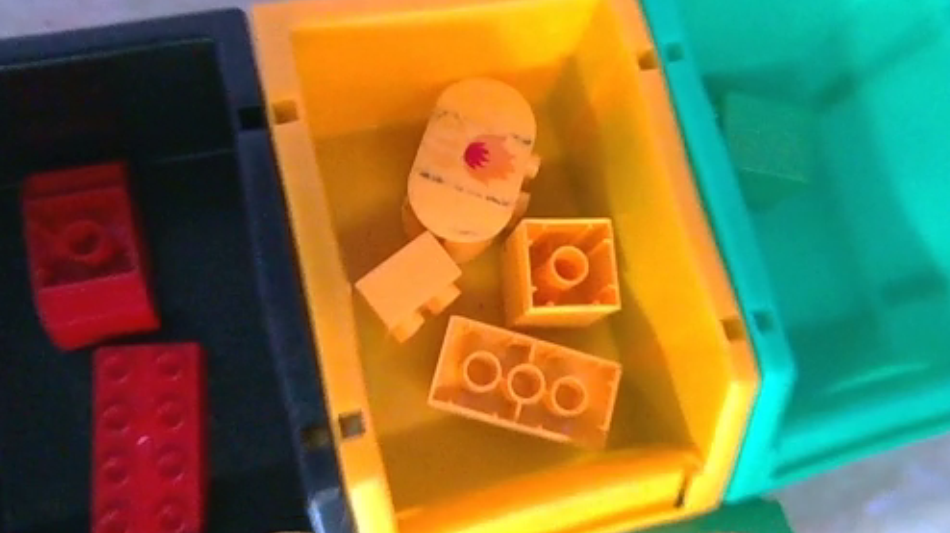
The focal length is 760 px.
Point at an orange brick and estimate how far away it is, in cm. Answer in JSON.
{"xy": [412, 287], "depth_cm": 25.3}
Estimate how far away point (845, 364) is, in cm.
31.7
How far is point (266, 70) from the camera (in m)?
0.212
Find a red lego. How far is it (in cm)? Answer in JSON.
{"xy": [83, 235], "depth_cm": 24.6}
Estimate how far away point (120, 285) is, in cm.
24.4
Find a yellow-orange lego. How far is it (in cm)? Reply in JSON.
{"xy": [497, 376], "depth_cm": 26.1}
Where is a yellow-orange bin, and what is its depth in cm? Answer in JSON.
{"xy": [458, 501], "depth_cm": 24.8}
